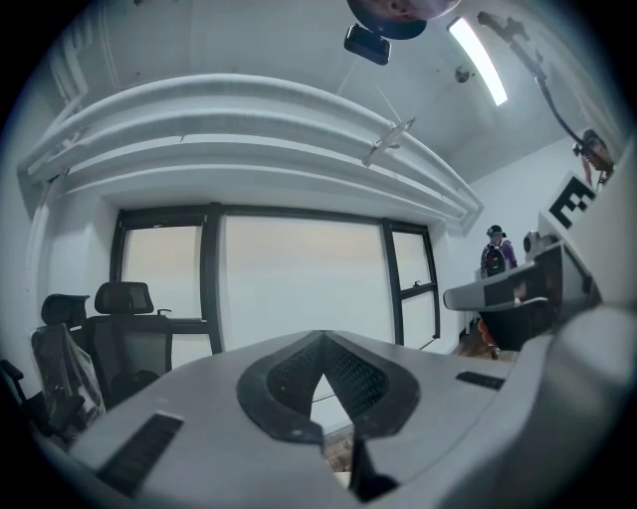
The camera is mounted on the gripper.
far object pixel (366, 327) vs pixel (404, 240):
pixel (404, 240)
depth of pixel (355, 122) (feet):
2.3
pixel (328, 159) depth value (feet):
3.4
